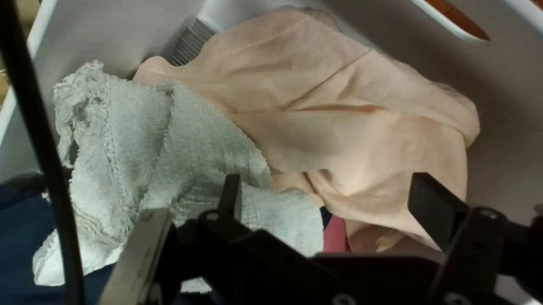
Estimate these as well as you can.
> In terms of depth, which comes first from the camera: the surface at (351, 259) or the surface at (155, 140)?
(1) the surface at (155, 140)
(2) the surface at (351, 259)
2
> In terms of depth, which comes first from the camera: the surface at (90, 17) or the surface at (290, 47)?
(1) the surface at (290, 47)
(2) the surface at (90, 17)
2
> For this image, determine the depth of the surface at (208, 112).
(1) 0.13 m
(2) 0.20 m
2
> What's the depth of the surface at (311, 28) in this frame?
(1) 0.22 m
(2) 0.06 m
(3) 0.12 m
(4) 0.03 m
1
> quick q: the surface at (152, 89) under 0.32 m from the cam?
(1) No
(2) Yes
2
> How far does the surface at (155, 140) sit from the surface at (152, 89)?
(1) 0.02 m
(2) 0.03 m
(3) 0.08 m
(4) 0.05 m
2
